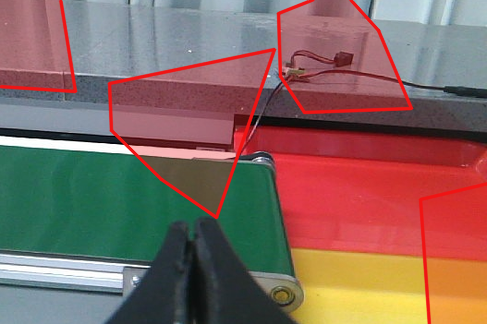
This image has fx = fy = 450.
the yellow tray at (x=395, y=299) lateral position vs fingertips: right by 0.163m
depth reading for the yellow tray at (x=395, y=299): 0.371m
